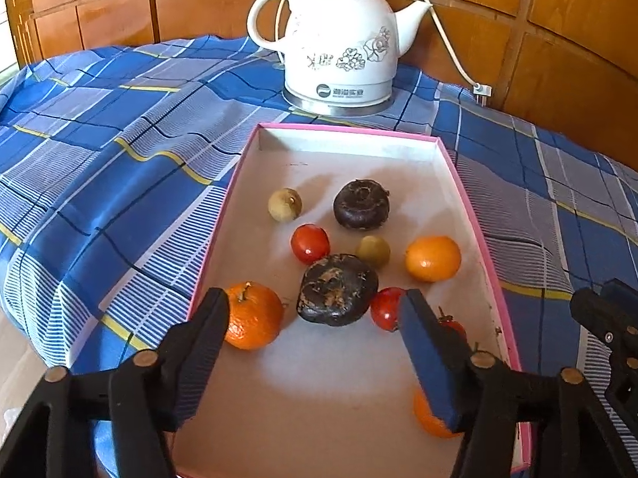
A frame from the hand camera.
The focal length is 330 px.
When the wrist drifts right in the image from above the red tomato at <387, 308>, is it going toward or away from the stemmed orange at <253, 316>?

Away from.

To bring the stemmed orange at <253, 316> into the middle of the view after focusing on the red tomato at <387, 308>, should I tell the operator to pan right or left?

Left.

